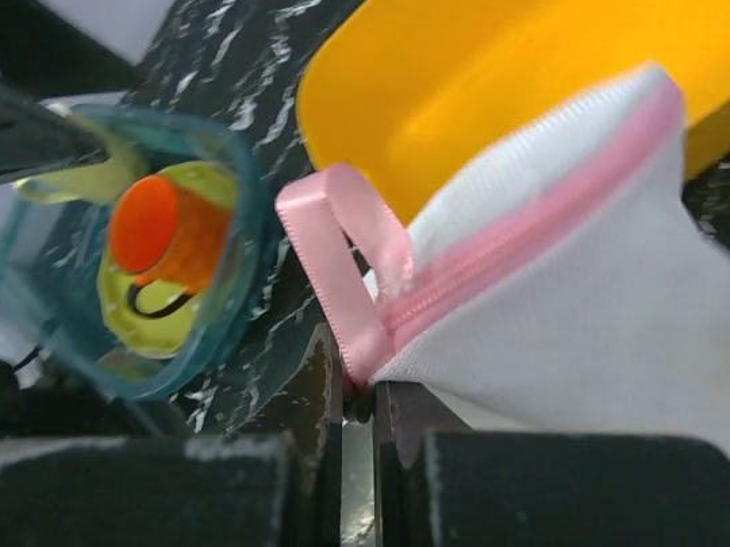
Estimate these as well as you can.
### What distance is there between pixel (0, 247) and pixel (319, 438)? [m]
0.692 metres

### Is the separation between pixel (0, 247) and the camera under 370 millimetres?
no

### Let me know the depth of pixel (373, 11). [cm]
36.3 centimetres

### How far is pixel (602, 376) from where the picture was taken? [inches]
6.2 inches

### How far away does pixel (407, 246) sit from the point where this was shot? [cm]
12.4 centimetres

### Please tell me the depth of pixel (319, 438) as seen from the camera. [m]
0.076 metres

